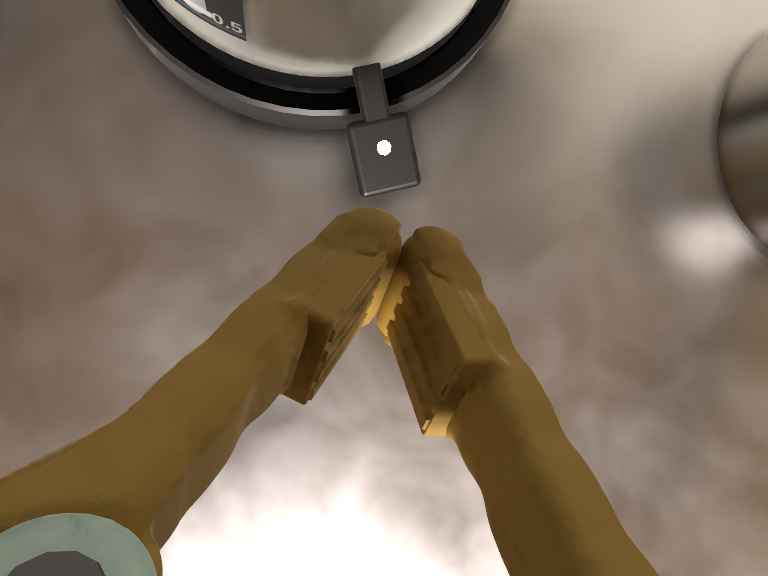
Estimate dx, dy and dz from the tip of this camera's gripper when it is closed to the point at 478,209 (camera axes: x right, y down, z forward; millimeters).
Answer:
(42, -31, 123)

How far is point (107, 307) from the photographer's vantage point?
0.235 meters

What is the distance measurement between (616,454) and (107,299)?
24.1cm

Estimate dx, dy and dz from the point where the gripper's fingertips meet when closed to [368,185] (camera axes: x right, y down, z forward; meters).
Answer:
(-0.007, -0.035, 0.086)

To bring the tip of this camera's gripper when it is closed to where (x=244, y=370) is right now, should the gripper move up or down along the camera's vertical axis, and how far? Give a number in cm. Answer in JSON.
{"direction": "down", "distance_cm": 1.7}

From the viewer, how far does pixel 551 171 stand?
263 millimetres

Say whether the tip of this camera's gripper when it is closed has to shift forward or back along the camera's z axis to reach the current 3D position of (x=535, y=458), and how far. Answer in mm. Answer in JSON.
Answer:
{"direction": "back", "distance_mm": 48}

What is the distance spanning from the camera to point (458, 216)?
0.844 feet

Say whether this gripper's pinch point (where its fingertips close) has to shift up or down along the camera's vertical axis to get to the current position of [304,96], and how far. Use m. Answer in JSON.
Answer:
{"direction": "up", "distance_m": 0.073}

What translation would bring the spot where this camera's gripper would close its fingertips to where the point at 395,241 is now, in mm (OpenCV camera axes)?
(1, -5, -15)

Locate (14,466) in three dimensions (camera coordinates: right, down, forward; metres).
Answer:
(-0.151, 0.073, 0.231)

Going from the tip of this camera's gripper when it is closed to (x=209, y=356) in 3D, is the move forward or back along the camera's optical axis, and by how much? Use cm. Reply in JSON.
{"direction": "back", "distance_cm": 5.3}

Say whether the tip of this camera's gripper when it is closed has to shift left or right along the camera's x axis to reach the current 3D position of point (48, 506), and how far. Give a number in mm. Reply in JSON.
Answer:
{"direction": "left", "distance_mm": 36}

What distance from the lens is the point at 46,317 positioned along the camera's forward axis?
23.2 cm

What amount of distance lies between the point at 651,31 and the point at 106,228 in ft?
0.871

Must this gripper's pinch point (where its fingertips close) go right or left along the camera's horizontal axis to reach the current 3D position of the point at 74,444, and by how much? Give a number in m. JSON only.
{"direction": "left", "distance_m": 0.037}

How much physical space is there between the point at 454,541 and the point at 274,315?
0.205m

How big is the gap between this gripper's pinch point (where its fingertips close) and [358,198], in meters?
0.120

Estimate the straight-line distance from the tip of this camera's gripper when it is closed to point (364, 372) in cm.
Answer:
12.4

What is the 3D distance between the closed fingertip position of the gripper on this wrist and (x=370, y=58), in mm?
105
